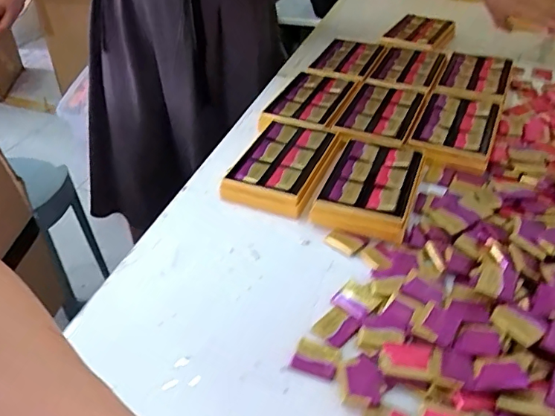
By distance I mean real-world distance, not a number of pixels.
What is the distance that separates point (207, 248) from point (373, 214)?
0.629 ft

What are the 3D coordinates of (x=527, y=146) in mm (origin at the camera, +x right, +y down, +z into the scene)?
(357, -87, 742)

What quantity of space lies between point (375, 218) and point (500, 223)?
0.16 m

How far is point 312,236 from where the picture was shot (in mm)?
580

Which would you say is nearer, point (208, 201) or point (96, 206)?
point (208, 201)

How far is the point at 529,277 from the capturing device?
0.50 m

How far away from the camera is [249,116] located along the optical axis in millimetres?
791

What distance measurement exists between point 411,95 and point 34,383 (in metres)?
0.70

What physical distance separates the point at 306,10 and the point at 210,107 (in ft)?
5.71

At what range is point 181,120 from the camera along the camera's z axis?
106.0cm

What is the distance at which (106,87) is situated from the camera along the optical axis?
3.664ft

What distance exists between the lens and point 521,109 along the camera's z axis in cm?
83.8

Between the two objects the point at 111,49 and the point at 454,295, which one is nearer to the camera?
the point at 454,295

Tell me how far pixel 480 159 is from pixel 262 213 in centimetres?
29.1

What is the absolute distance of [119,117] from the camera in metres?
1.14

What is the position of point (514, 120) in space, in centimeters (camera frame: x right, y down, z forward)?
(37.2, -13.8, 81.3)

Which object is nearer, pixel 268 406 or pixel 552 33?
pixel 268 406

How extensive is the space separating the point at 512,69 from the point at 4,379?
37.28 inches

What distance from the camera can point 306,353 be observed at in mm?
458

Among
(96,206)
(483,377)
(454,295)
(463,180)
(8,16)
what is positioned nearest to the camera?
(483,377)

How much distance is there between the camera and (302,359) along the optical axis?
0.45 m

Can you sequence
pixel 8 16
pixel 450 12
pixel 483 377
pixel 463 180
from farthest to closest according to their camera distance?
pixel 450 12, pixel 8 16, pixel 463 180, pixel 483 377

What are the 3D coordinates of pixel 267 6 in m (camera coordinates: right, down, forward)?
(-0.023, -0.445, 1.110)
